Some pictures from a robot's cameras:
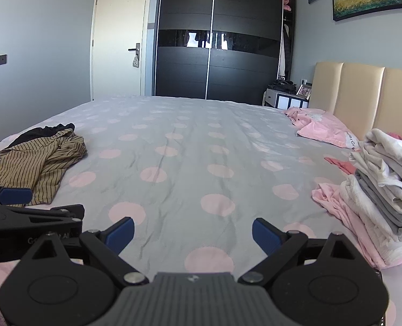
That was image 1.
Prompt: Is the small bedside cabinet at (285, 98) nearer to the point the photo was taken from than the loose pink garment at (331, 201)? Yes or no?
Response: no

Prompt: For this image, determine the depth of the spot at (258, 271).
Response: approx. 6cm

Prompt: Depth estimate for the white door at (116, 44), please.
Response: approx. 223cm

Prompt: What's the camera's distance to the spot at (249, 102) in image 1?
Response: approx. 250cm

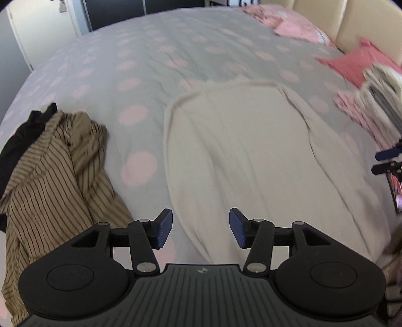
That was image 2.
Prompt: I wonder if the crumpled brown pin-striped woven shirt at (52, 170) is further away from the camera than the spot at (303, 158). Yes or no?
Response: no

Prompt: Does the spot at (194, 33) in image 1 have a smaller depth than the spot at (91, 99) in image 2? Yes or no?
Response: no

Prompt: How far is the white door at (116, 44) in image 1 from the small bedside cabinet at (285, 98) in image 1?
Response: approx. 224cm

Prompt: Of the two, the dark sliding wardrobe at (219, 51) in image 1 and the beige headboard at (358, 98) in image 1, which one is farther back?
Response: the dark sliding wardrobe

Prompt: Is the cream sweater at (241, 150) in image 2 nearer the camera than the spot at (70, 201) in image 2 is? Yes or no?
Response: no

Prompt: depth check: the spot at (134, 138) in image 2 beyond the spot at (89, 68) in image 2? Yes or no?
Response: no

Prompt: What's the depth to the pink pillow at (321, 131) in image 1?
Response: approx. 97cm

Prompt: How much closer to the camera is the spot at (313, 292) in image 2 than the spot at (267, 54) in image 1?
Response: 219cm

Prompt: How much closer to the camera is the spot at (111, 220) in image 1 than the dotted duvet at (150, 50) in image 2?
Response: 29cm

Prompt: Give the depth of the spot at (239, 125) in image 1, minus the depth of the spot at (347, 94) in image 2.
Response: 55cm

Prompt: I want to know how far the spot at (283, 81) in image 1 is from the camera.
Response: approx. 218cm

